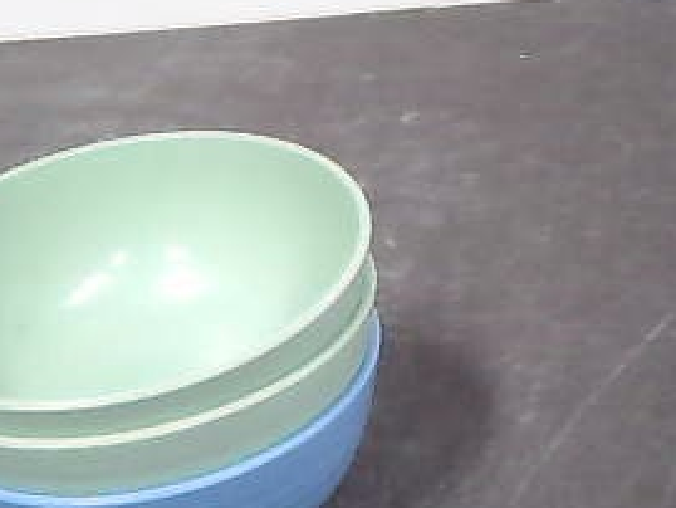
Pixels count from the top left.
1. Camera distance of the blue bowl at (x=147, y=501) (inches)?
Estimated at 10.1 in.
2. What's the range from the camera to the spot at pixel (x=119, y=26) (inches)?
31.4 in from the camera.
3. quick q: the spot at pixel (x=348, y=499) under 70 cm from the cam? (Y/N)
Y
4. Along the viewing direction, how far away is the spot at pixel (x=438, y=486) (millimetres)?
The depth is 334 mm.
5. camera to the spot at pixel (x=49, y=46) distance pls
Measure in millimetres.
About 793 mm.
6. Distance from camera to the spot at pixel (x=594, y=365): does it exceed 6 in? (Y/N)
Y
